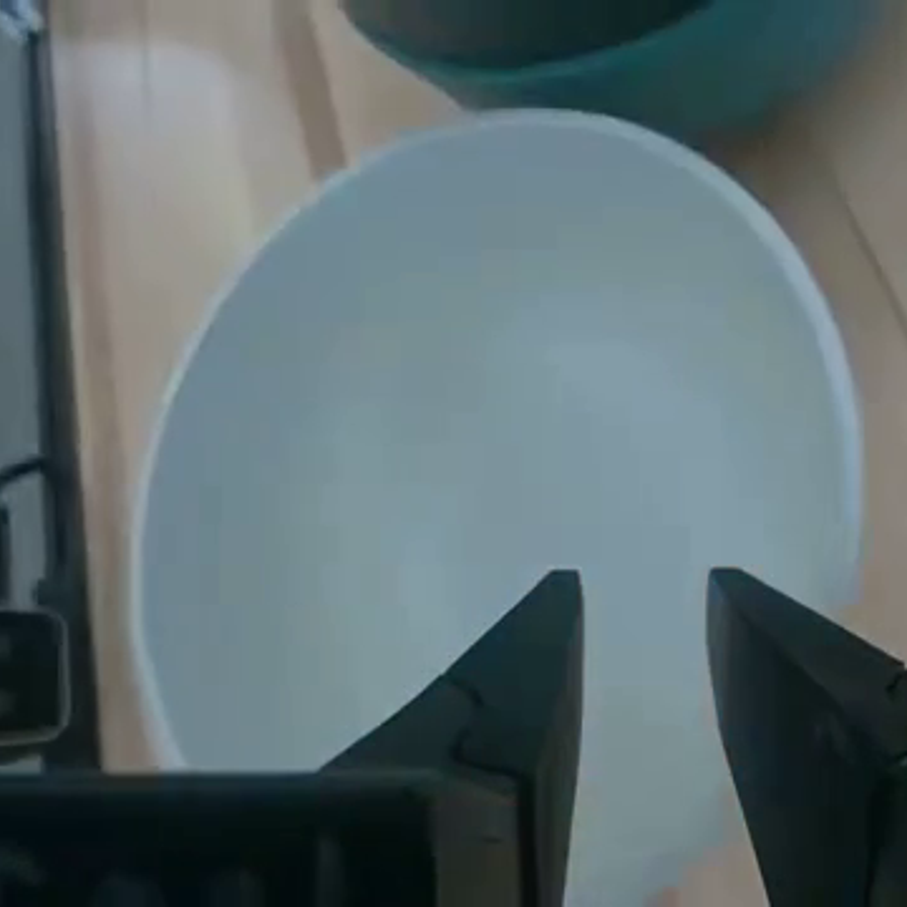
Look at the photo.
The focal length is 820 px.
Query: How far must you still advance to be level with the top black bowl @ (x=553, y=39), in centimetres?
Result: about 7.5cm
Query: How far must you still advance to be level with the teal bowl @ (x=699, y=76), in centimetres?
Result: about 7.9cm
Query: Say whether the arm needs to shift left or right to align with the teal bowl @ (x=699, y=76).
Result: right
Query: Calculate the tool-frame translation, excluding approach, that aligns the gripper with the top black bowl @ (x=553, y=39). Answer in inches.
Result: left 0.5in / up 3.0in
